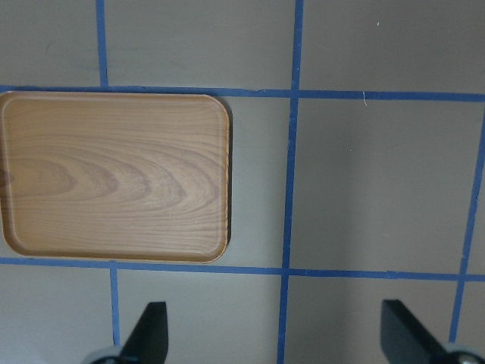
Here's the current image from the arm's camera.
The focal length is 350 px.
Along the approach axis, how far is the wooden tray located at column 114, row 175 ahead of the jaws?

0.313 m.

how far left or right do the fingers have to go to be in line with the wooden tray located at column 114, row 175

Left: 0.186 m.

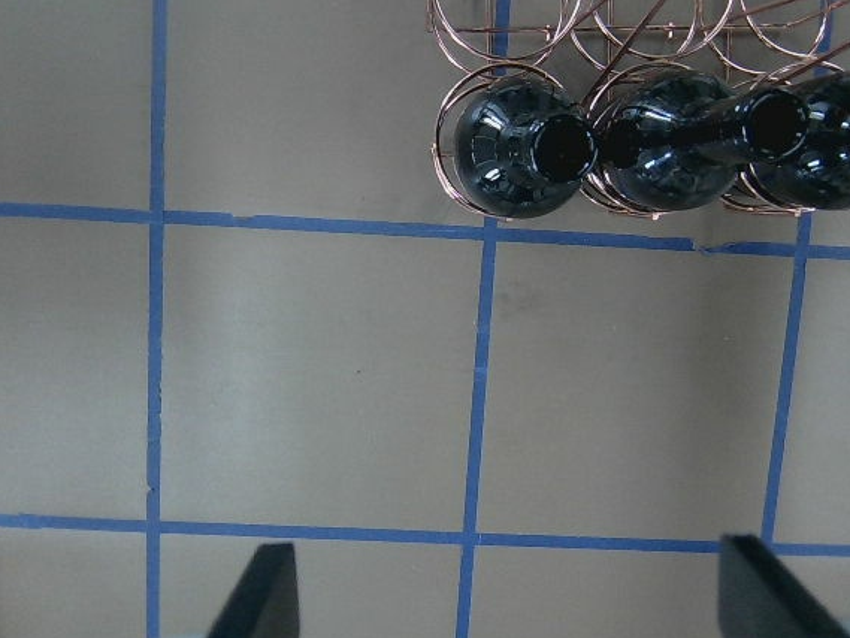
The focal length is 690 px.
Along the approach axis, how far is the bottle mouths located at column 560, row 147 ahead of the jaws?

0.105 m.

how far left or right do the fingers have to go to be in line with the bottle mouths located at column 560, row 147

Right: 0.028 m.

